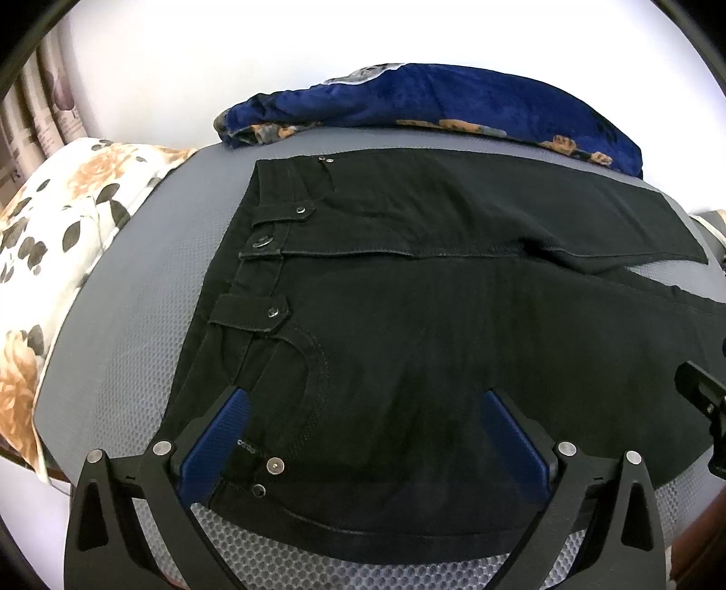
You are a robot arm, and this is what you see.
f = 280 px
**Question:** Distance of the spot at (481, 80) from the lens?
**Answer:** 11.4 inches

**Question:** whats closer to the camera the spot at (305, 161) or the spot at (195, 272)
**Answer:** The spot at (195, 272)

**Question:** Who is nearer to the camera, the spot at (354, 545) or the spot at (370, 384)?
**Answer:** The spot at (354, 545)

**Question:** Guess how far the spot at (162, 429) is from the lens.
**Answer:** 5.3 inches

**Question:** Is the camera more than 6 inches away from the spot at (319, 212)?
**Answer:** Yes

**Question:** Distance of the spot at (305, 161) relative to the spot at (370, 384)?
**Answer:** 10.8 inches

